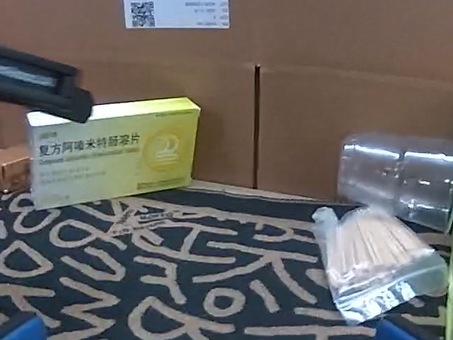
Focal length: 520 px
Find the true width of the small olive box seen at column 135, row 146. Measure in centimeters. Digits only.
6.6
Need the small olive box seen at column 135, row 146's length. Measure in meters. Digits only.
0.117
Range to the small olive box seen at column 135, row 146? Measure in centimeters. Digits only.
35.7
